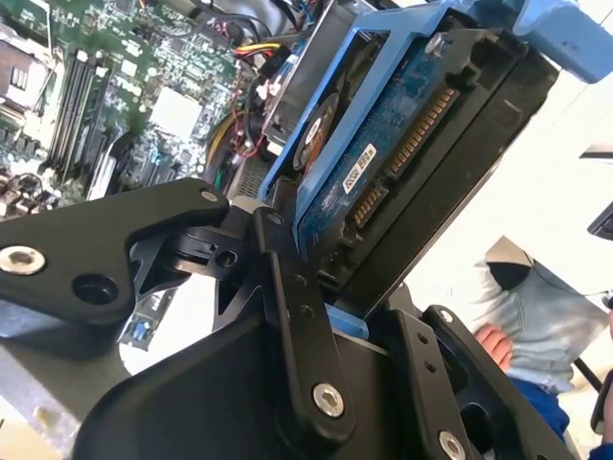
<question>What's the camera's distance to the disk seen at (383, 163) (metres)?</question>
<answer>0.100 metres</answer>
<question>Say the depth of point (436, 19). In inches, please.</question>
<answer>4.0 inches</answer>
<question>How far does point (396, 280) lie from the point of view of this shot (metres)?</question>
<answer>0.105 metres</answer>
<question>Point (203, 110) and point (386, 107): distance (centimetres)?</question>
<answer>35.4 centimetres</answer>
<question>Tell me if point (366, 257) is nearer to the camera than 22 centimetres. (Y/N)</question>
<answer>Y</answer>
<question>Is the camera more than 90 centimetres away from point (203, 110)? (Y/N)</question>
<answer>N</answer>
